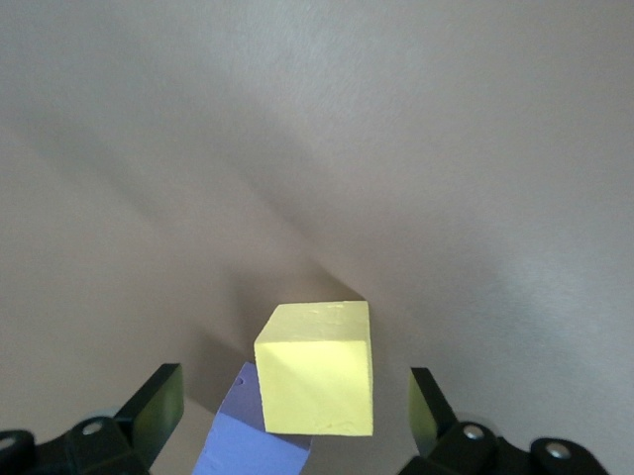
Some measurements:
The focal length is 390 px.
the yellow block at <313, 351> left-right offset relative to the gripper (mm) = right: 7
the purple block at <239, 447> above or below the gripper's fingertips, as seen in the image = below
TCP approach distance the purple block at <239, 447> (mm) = 59
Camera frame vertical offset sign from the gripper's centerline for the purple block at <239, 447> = down
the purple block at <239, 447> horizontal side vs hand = left
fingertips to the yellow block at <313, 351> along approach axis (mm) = 45
